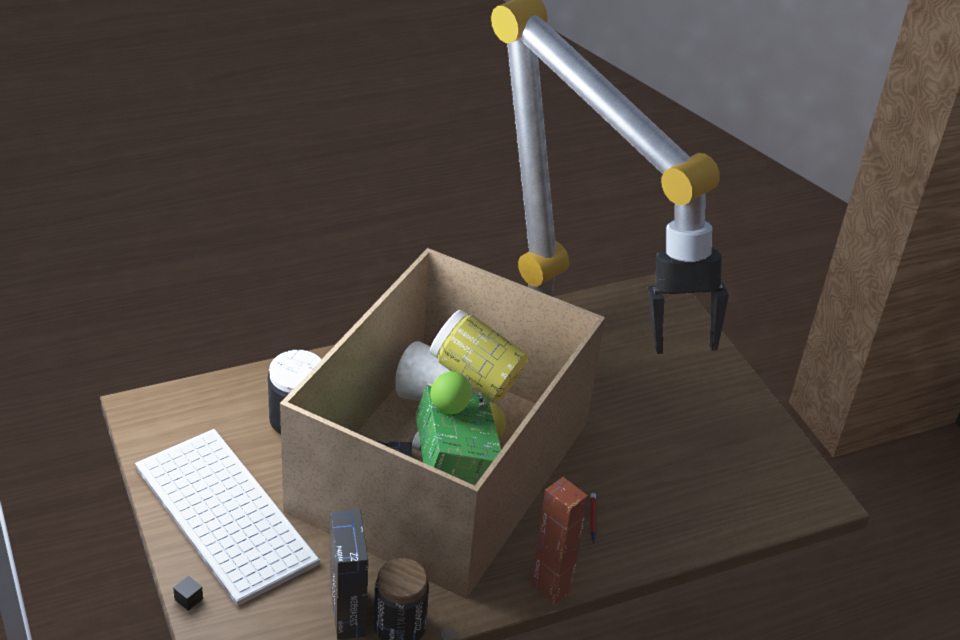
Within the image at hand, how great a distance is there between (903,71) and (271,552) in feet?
5.797

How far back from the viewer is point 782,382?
372.1 centimetres

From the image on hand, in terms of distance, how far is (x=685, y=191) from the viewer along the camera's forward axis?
1964 mm

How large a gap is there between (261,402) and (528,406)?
0.418 meters

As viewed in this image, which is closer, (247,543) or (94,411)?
(247,543)

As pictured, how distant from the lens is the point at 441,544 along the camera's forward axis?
6.220 ft

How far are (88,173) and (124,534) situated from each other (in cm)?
141.9

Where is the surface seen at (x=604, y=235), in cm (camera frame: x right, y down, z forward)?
(36.6, -24.9, 415.0)

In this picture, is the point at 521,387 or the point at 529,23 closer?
the point at 529,23

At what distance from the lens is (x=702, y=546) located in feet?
6.696

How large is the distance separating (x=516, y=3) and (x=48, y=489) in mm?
1823

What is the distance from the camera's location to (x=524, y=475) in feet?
6.503

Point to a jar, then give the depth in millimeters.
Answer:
(401, 600), 1807 millimeters

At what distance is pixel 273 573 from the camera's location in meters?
1.928

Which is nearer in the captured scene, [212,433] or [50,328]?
[212,433]

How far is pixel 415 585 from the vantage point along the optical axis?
181.9cm

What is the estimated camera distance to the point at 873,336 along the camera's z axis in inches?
128.25

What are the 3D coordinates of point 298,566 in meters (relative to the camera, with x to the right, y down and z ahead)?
(-0.250, 0.340, 1.944)
